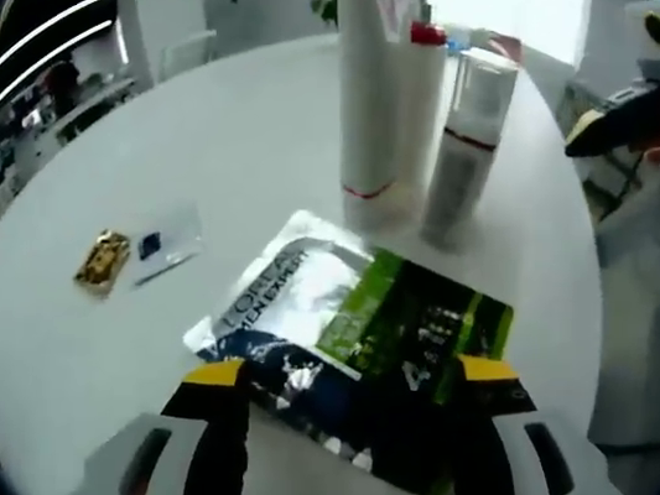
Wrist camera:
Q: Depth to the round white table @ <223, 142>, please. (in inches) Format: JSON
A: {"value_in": 10.9}
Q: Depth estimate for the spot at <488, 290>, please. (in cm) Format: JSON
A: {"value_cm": 14.6}
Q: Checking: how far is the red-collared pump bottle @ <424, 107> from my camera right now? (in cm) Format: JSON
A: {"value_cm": 13.5}
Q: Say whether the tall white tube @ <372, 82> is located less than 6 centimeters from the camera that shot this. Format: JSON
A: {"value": false}
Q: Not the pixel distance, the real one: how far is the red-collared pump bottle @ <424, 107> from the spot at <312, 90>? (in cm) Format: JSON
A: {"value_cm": 31.6}
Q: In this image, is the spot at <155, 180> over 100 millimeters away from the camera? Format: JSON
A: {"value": true}
